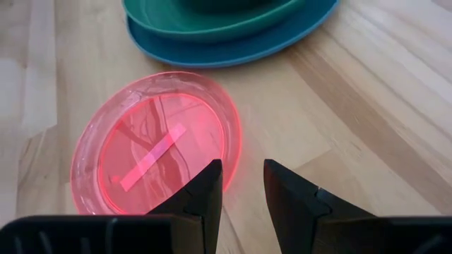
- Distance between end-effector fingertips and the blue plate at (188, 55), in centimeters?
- Looks like 15.8 centimeters.
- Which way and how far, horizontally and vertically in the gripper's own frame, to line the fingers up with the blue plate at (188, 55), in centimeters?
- You'd move 4.6 centimeters left and 4.4 centimeters up.
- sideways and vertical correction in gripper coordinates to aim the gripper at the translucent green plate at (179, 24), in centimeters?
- You'd move 6.1 centimeters left and 7.5 centimeters up.
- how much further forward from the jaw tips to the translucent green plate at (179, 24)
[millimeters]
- Still 188 millimeters.
